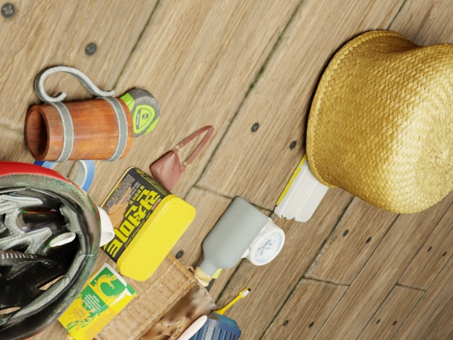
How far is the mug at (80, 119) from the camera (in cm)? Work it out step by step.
Endpoints: (24, 125), (132, 125)
Physical span ≈ 13.2 cm
Apparent span = 132 − 24 = 108 px
Focal length ≈ 670 px
Distance = focal length × physical span / apparent span = 670 × 13.2 / 108 = 81.9 cm
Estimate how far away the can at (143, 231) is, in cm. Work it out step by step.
Endpoints: (177, 196), (121, 274)
Physical span ≈ 13.8 cm
Apparent span = √((177 − 121)² + (274 − 196)²) = 96 px
Distance = focal length × physical span / apparent span = 670 × 13.8 / 96 = 96.3 cm
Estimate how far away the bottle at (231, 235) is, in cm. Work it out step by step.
Endpoints: (253, 205), (199, 280)
Physical span ≈ 16.0 cm
Apparent span = √((253 − 199)² + (280 − 205)²) = 92 px
Distance = focal length × physical span / apparent span = 670 × 16.0 / 92 = 116.5 cm
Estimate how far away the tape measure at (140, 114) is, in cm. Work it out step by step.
Endpoints: (134, 87), (151, 131)
Physical span ≈ 6.2 cm
Apparent span = √((151 − 134)² + (131 − 87)²) = 47 px
Distance = focal length × physical span / apparent span = 670 × 6.2 / 47 = 88.4 cm
